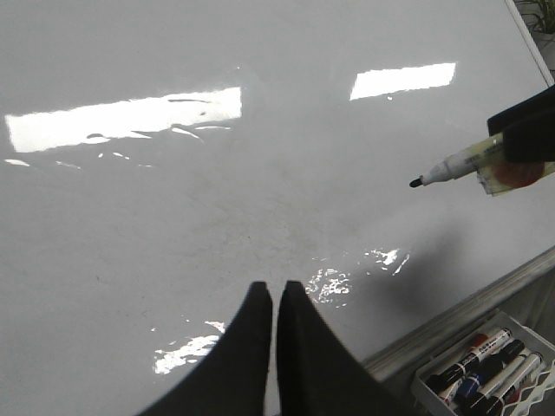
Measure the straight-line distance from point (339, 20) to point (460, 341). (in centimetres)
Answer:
41.6
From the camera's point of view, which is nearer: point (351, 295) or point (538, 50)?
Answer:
point (351, 295)
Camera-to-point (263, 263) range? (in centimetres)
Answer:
29.3
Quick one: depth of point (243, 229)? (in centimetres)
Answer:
29.4
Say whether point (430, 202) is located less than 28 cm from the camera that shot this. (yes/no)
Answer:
No
